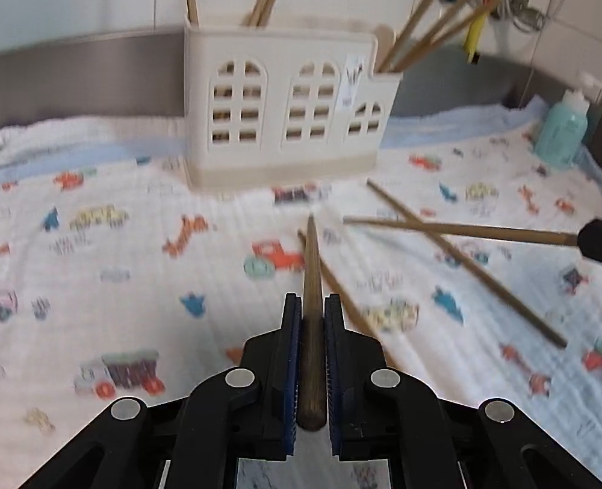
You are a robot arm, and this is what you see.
- Distance of the printed cloth near 40,292 from the lens?
1: 20.8cm
2: 34.8cm
- 1
- Estimate how far from the lens the teal bottle near 560,132 is.
1: 20.9cm
2: 9.8cm
3: 44.5cm
4: 94.9cm
- 3
- Please identify which of the spot at 498,406 and the cream utensil holder near 289,105 is nearest the camera.
1: the spot at 498,406
2: the cream utensil holder near 289,105
- 1
- i need the depth for the spot at 420,319
1: 24.2cm
2: 34.6cm
- 1
- Judging from the image, how far is the cream utensil holder near 289,105 from the printed cloth near 40,292?
1: 23.6cm
2: 14.9cm
- 1
